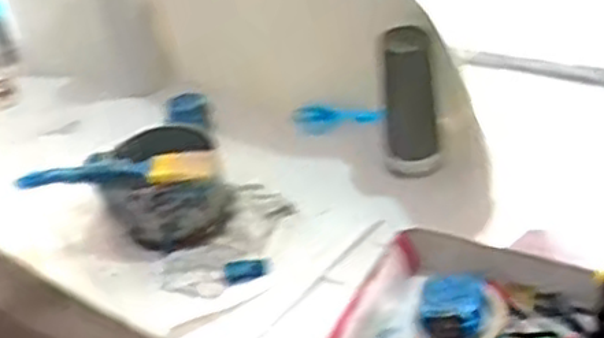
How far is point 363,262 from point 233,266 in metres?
0.148

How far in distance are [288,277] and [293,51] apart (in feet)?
1.212

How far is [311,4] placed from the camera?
1.124m

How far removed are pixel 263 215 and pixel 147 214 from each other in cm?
14.7

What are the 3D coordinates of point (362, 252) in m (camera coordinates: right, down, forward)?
(0.067, 0.092, 0.948)

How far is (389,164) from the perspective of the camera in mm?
1104

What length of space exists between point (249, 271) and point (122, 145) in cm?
24.4

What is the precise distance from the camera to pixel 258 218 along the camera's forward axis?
106.8 centimetres

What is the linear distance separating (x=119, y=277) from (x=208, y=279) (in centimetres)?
11.0

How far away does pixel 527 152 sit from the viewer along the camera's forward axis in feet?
4.996

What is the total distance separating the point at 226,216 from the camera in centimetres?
107.0

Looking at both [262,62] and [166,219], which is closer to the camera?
[166,219]

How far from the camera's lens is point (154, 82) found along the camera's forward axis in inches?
51.41

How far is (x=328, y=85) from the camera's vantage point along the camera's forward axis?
1.151 metres

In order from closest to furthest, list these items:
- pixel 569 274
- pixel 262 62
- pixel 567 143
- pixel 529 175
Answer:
1. pixel 569 274
2. pixel 262 62
3. pixel 567 143
4. pixel 529 175

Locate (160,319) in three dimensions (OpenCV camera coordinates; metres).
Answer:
(-0.154, 0.164, 0.941)

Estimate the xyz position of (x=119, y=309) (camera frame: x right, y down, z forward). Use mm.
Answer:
(-202, 157, 961)

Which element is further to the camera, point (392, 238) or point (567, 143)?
point (567, 143)

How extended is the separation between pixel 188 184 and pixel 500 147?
0.769 m

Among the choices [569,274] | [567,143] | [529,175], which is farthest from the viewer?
[529,175]

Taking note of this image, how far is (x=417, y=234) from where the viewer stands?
93.7 cm

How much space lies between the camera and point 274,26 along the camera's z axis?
3.927 feet
